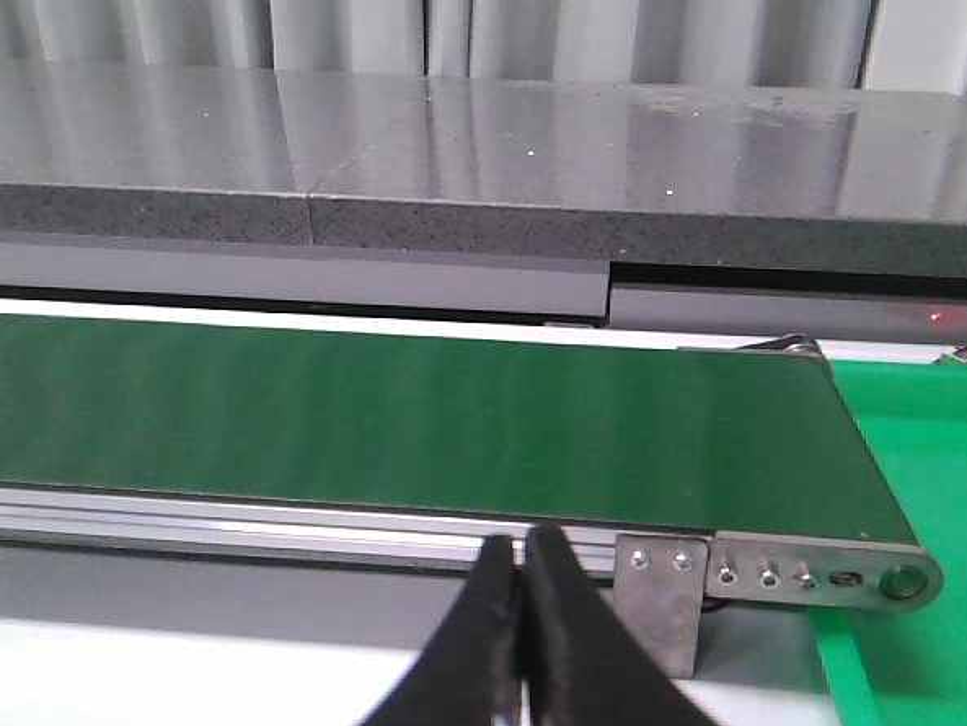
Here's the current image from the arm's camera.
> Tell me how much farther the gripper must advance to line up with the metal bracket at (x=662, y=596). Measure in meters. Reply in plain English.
In the gripper's forward direction, the gap from the tips to the metal bracket at (x=662, y=596) measures 0.158 metres.
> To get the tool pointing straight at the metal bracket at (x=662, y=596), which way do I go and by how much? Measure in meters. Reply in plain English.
To point right at the metal bracket at (x=662, y=596), I need to shift 0.051 metres right and 0.115 metres down.
